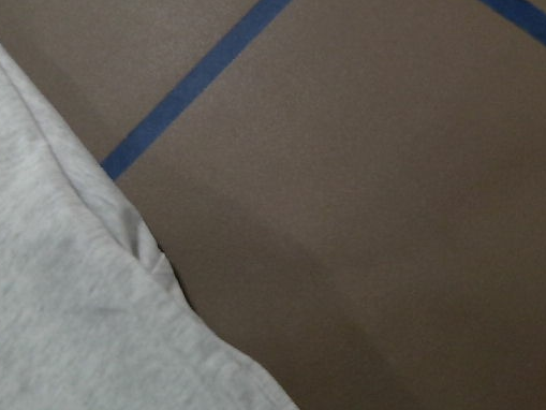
Question: If I'm looking through this camera, how far away is pixel column 459, row 64? Use mm.
Answer: 185mm, roughly.

Question: Range to pixel column 312, row 365? Use mm.
Answer: About 169mm from the camera.

Question: Pixel column 251, row 138 closer than pixel column 467, row 382? Return a boolean.
Answer: False

